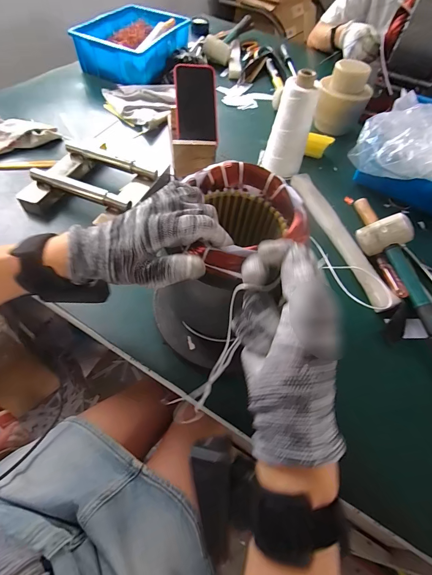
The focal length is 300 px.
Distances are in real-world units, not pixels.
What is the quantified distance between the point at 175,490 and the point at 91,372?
72.7 centimetres

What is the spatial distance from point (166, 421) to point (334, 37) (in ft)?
3.755

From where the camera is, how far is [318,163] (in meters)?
0.646

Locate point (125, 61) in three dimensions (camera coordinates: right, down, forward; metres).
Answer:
(-0.211, -0.531, 0.709)

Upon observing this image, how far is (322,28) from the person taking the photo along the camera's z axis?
0.966 meters

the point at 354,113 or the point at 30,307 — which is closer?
the point at 354,113

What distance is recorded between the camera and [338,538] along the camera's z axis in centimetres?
17.1

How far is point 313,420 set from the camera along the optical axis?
17.8cm

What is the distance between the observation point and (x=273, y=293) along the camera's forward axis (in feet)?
0.764

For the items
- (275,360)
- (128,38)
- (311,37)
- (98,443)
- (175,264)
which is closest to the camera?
(275,360)

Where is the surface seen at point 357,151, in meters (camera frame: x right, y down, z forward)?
(0.229, -0.220, 0.491)

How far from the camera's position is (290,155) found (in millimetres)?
568

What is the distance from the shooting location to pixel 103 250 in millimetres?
260

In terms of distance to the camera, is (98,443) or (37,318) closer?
(98,443)

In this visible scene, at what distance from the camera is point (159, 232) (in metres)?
0.245

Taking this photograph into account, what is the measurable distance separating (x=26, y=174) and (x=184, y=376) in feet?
1.549

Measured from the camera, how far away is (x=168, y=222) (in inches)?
9.67

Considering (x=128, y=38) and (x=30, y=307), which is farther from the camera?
(x=30, y=307)

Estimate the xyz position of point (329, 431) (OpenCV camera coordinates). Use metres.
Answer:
(0.068, 0.086, 0.180)

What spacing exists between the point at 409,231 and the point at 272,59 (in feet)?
2.389

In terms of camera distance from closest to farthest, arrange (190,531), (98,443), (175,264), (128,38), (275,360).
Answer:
(275,360), (175,264), (190,531), (98,443), (128,38)

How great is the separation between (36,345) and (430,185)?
4.011 feet

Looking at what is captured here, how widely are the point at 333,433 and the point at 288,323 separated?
7.0cm
